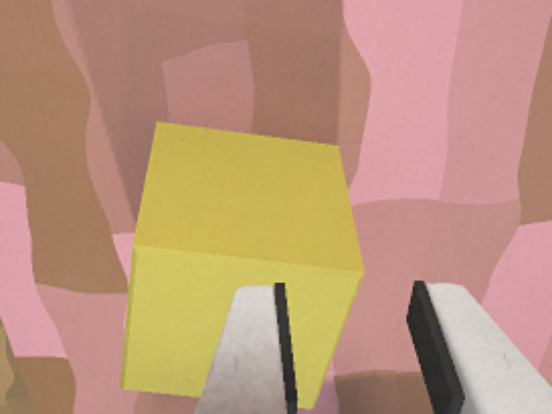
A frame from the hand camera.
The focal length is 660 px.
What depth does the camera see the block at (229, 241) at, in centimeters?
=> 14.0 centimeters
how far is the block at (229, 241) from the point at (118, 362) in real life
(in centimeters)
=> 11.4 centimeters
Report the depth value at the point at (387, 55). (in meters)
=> 0.161 meters
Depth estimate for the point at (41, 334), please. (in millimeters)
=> 223 millimeters
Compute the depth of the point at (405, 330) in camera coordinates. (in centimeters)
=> 22.7 centimeters
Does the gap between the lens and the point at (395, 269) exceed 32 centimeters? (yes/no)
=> No
